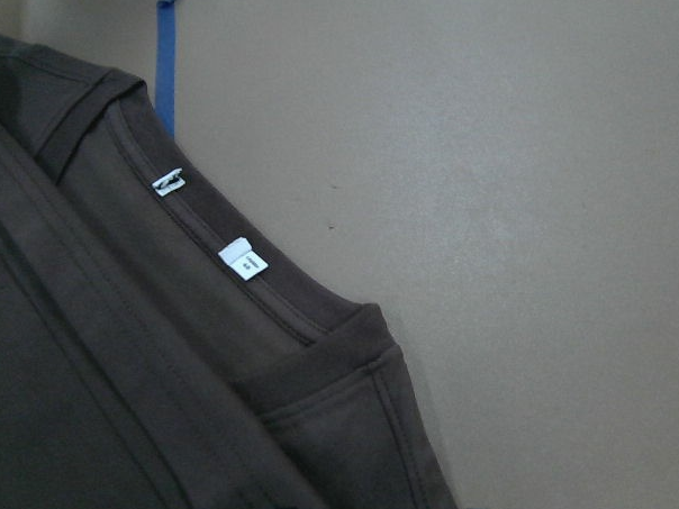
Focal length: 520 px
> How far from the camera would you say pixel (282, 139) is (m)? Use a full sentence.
Along the camera's viewing axis, pixel (282, 139) is 0.252 m out.
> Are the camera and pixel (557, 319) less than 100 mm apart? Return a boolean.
False
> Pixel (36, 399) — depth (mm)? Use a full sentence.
The distance from the camera to pixel (36, 399) is 201 mm.
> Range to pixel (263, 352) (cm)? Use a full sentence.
From the lens, pixel (263, 352) is about 20.6 cm away.
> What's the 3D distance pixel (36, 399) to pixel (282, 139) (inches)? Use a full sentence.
The vector from pixel (36, 399) to pixel (282, 139) has a length of 6.0 in.
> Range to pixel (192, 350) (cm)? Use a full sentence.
The distance from the camera to pixel (192, 350) is 20.7 cm.
